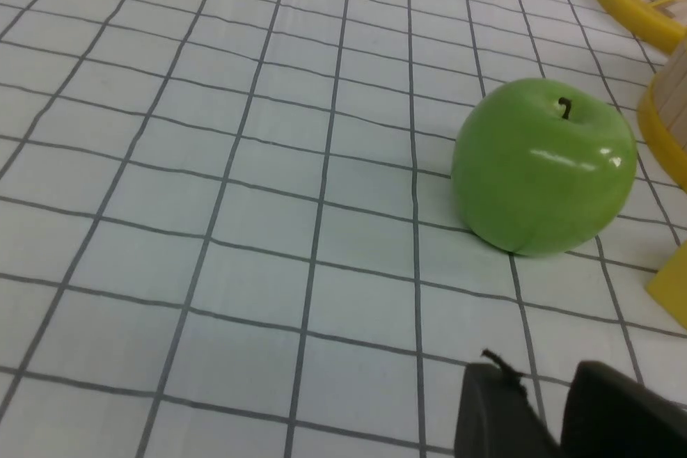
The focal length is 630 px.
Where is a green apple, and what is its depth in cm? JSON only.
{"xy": [546, 151], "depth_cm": 25.9}
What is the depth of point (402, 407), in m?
0.234
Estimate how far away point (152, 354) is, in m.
0.230
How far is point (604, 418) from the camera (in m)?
0.099
